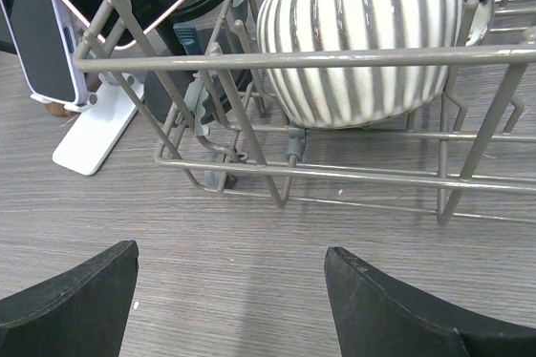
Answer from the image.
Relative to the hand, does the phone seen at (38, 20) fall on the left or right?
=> left
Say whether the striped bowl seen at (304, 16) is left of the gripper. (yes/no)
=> No.
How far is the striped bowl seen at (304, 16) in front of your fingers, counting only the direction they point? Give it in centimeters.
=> 9.0
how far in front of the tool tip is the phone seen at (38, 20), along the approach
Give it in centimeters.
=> 22.0
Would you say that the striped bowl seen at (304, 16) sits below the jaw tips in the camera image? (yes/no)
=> No.
